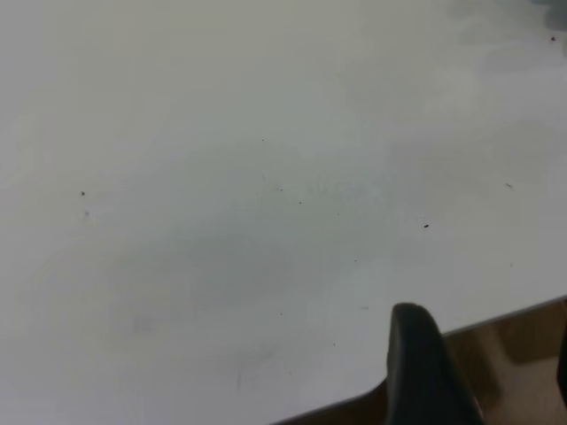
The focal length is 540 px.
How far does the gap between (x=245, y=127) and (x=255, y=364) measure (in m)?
0.191

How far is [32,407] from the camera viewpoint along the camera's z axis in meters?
0.347

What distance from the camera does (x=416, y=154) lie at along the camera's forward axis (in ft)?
1.443

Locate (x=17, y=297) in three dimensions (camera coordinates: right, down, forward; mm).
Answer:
(-187, 55, 377)

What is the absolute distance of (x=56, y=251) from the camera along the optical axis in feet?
1.288

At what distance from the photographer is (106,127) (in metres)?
0.440

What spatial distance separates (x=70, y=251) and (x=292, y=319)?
16.7 cm

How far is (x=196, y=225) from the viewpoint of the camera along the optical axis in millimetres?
406

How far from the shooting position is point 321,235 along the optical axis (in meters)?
0.407

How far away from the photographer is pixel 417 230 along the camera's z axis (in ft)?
1.350

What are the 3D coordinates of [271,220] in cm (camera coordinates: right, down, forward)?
(-1.3, 0.1, 41.1)

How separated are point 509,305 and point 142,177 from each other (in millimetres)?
288

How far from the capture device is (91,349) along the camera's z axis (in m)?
0.363

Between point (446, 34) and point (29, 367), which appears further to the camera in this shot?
point (446, 34)

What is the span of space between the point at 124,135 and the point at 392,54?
0.241 metres

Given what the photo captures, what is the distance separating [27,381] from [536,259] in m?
0.362

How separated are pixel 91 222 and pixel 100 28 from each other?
193mm

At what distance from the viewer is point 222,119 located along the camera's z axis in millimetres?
447

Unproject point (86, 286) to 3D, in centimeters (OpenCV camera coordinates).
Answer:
(-14.2, 4.8, 38.2)
